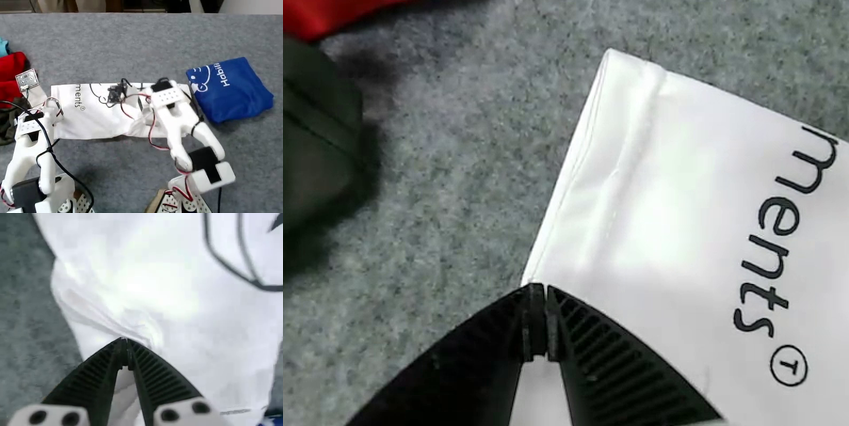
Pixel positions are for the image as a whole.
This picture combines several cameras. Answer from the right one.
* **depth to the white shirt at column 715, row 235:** 144 mm
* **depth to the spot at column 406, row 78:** 149 mm
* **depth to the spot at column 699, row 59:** 156 mm
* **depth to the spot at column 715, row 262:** 143 mm
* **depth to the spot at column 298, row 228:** 143 mm
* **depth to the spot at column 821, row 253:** 146 mm
